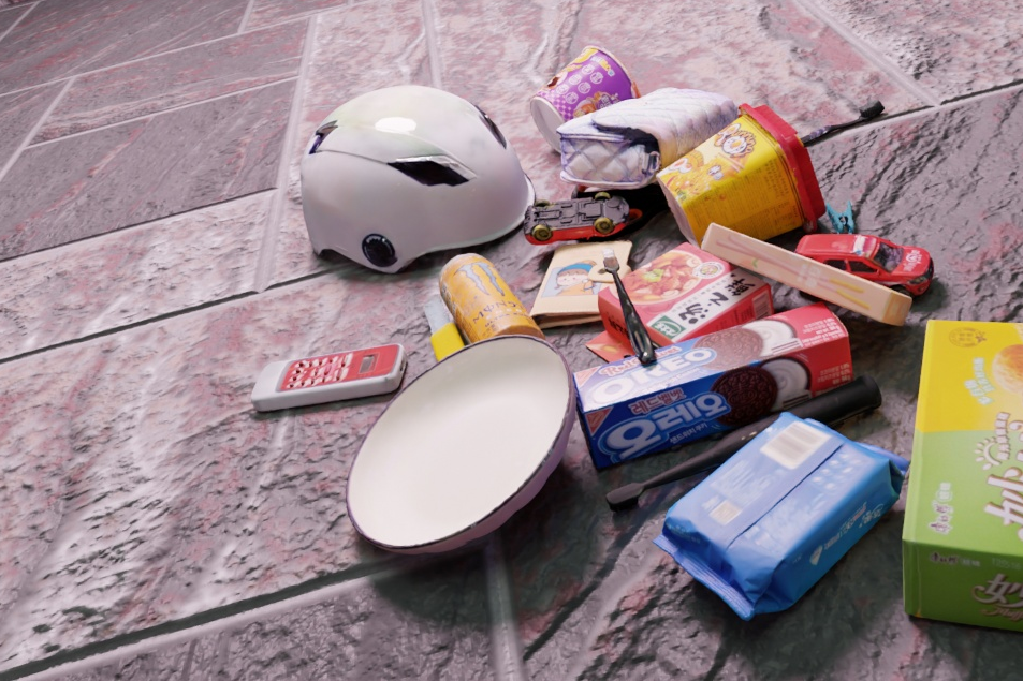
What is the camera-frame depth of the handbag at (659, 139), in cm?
104.3
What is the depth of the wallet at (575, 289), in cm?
92.0
